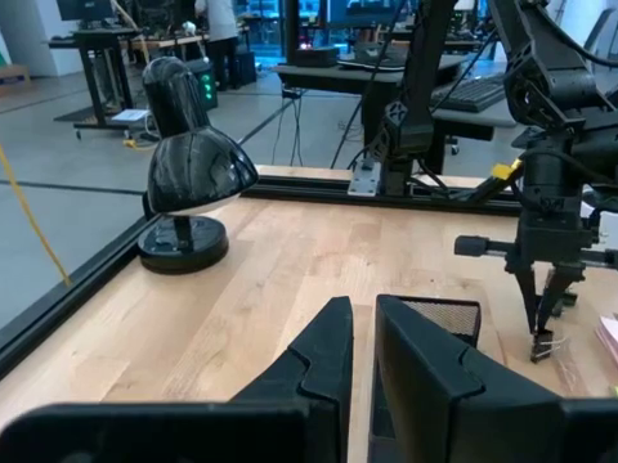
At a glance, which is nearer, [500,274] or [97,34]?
[500,274]

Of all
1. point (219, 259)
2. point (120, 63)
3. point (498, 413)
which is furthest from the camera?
point (120, 63)

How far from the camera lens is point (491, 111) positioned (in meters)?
1.086

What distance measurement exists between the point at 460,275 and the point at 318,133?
3.461 metres

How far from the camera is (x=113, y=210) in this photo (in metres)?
2.832

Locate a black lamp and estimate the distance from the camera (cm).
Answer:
[184, 174], 45.3 cm

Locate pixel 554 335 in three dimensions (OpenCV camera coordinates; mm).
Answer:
(269, 113, 444)

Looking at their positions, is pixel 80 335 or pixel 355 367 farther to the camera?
pixel 80 335

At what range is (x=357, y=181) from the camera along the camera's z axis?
78.0cm

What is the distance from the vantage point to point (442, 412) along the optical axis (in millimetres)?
62

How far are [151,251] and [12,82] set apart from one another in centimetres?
691.9

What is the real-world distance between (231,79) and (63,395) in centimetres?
569.4

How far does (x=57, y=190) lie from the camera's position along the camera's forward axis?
10.326 feet

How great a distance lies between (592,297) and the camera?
499mm

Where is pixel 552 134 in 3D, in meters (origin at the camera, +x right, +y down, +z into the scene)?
(0.235, -0.094, 0.393)

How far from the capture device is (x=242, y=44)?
550.9 cm

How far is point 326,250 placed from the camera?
62.0 cm

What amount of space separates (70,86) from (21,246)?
4.545 m
